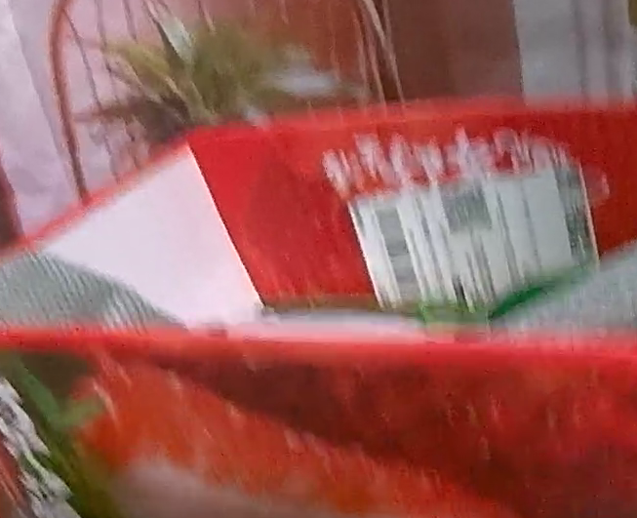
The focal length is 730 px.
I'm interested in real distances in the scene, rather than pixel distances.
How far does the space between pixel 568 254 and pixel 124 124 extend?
0.568m

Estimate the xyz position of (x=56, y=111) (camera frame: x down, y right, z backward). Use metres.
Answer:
(-0.183, -0.315, -0.821)

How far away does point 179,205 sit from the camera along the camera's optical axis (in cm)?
42.5

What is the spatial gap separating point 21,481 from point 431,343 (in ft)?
0.633

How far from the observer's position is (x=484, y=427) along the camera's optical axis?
0.158m

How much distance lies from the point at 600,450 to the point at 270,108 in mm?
596

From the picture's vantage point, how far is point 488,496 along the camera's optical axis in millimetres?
167

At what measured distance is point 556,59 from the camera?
571 mm

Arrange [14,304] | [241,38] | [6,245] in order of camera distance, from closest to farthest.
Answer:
[14,304]
[241,38]
[6,245]

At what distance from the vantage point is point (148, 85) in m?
0.749

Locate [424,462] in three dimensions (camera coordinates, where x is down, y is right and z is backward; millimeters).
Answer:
(49, 25, -170)

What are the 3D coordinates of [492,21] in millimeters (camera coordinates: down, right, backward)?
(-204, 136, -582)

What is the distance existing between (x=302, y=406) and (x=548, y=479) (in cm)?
6.3

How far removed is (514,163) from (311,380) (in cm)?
22.3

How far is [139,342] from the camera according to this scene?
0.640 feet

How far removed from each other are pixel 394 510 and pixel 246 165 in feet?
0.923

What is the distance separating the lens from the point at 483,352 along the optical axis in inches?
5.90

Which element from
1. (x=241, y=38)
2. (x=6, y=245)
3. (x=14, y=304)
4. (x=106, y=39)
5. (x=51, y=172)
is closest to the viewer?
(x=14, y=304)

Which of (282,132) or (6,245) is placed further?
(6,245)

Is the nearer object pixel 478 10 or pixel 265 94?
pixel 478 10

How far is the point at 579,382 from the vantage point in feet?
0.468

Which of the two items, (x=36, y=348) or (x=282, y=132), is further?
(x=282, y=132)

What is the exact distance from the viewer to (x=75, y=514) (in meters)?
0.258
